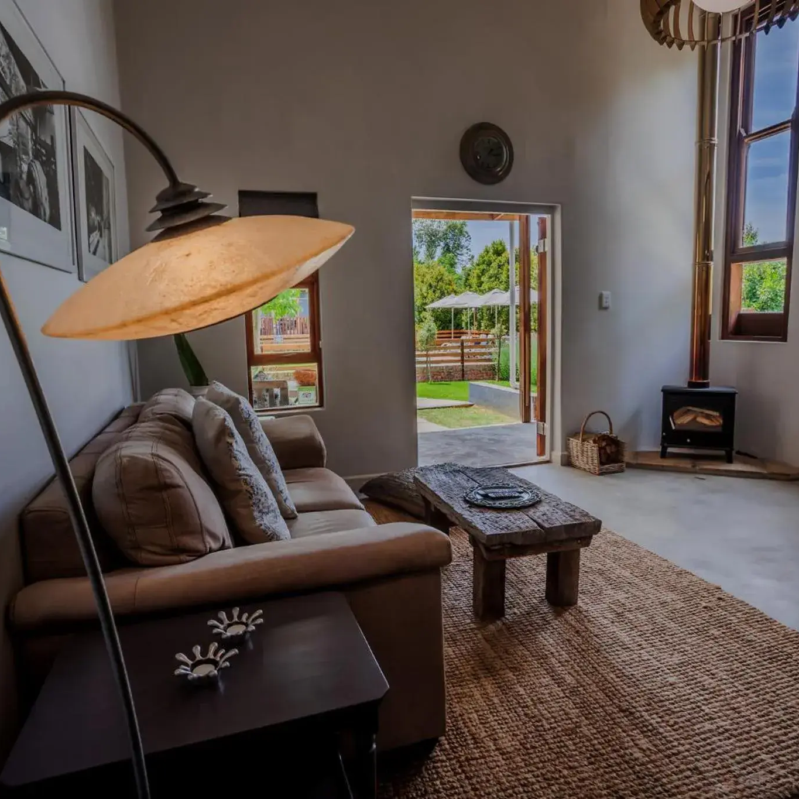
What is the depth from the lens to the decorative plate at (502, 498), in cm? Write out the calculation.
Opposite edges: (464, 497), (540, 497)
Physical size parallel to the image plane: about 32.0 cm
Size in pixels = 540 - 464 = 76 px
Focal length: about 590 px
Distance from the camera = focal length * physical size / size in pixels = 590 * 32.0 / 76 = 248.4 cm
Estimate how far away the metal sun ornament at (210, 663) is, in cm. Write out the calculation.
Opposite edges: (175, 659), (238, 650)
Physical size parallel to the image plane: about 11.5 cm
Size in pixels = sqrt((238 - 175)^2 + (659 - 650)^2) = 64 px
Distance from the camera = focal length * physical size / size in pixels = 590 * 11.5 / 64 = 106.0 cm
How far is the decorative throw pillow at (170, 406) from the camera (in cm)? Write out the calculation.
Opposite edges: (143, 404), (193, 408)
Physical size parallel to the image plane: about 20.3 cm
Size in pixels = sqrt((193 - 143)^2 + (408 - 404)^2) = 50 px
Distance from the camera = focal length * physical size / size in pixels = 590 * 20.3 / 50 = 239.5 cm
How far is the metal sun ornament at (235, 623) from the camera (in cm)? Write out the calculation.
Opposite edges: (208, 620), (262, 623)
Physical size parallel to the image plane: about 10.9 cm
Size in pixels = sqrt((262 - 208)^2 + (623 - 620)^2) = 54 px
Distance from the camera = focal length * physical size / size in pixels = 590 * 10.9 / 54 = 119.1 cm
